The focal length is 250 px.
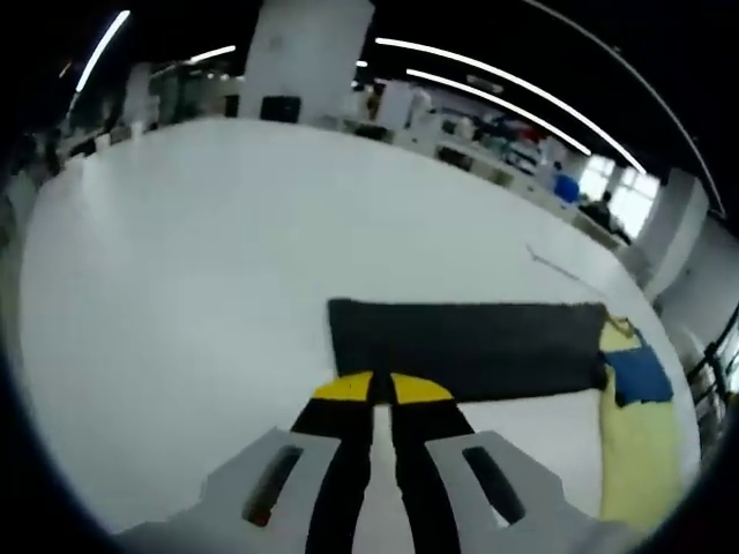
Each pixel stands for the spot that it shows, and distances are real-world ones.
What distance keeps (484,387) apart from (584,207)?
2824mm

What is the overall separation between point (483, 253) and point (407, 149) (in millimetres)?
1972

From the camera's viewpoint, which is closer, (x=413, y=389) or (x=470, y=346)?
(x=413, y=389)

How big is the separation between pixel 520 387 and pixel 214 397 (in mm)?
228

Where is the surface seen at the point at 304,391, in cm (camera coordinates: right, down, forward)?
(-4.6, 7.4, 13.4)

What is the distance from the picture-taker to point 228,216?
0.266 meters

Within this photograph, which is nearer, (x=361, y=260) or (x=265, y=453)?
(x=265, y=453)

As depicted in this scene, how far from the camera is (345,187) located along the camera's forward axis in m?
0.417

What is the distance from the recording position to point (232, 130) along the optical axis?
76.6cm

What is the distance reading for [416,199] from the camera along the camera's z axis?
0.454 metres

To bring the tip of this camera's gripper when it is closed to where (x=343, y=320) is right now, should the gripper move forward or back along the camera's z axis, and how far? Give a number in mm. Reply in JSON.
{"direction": "forward", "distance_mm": 63}

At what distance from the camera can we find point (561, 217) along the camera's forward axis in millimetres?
1874

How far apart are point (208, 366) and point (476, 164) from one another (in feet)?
15.989

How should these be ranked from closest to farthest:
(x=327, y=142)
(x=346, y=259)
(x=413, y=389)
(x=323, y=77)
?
(x=413, y=389)
(x=346, y=259)
(x=327, y=142)
(x=323, y=77)

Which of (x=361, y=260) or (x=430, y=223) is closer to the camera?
(x=361, y=260)

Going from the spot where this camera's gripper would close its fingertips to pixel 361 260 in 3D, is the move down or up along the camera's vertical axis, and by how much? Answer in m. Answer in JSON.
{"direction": "up", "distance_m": 0.063}

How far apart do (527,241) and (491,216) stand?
0.335 feet

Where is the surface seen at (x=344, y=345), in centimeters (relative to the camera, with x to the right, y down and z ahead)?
(-2.5, 5.2, 16.9)

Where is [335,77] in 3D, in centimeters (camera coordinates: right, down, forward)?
(-48.9, -216.7, 207.7)

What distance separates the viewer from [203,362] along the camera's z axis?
125mm

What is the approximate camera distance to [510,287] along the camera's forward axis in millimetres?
287

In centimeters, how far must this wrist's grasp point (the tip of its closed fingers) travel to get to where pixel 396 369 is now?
4.5

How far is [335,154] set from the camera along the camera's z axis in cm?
62.2

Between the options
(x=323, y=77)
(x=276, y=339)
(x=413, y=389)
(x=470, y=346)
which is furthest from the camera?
(x=323, y=77)

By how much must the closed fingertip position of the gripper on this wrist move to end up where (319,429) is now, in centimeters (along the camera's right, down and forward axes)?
(-1.7, 0.0, -5.9)

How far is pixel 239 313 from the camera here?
0.166m

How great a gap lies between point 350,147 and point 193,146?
21.38 inches
